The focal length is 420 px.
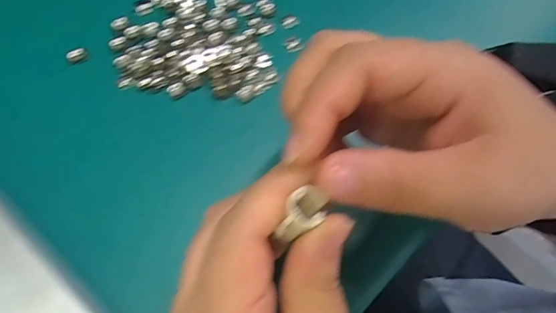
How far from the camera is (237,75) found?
0.814 ft

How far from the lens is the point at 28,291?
0.18 metres

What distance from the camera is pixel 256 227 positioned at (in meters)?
0.14

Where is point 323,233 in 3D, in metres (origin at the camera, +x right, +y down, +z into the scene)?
(0.015, 0.026, 0.145)

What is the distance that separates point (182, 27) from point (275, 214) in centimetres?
16.4

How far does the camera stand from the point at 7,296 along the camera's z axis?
0.17 metres

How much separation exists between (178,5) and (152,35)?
27mm

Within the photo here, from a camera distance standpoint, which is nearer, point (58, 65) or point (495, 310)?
point (58, 65)

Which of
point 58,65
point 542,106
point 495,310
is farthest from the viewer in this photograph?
point 495,310

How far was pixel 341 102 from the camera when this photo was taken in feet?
0.45

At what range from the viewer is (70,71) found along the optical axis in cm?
24.6

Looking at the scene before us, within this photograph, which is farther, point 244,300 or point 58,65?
point 58,65

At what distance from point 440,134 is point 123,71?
0.593 feet

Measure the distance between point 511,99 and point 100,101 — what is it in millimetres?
204

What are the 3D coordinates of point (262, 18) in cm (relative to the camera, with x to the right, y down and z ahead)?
(-0.9, -8.7, 26.6)

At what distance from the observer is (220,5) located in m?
0.27

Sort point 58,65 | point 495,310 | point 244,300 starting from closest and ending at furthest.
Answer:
1. point 244,300
2. point 58,65
3. point 495,310

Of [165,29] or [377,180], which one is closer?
[377,180]

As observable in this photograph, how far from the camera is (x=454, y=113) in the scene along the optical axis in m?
0.15

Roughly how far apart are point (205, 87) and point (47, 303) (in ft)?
0.44

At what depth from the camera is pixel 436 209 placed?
0.475 feet

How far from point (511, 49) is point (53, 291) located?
22.8 cm

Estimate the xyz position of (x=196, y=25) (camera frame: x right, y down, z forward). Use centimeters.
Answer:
(-5.0, -8.0, 25.9)
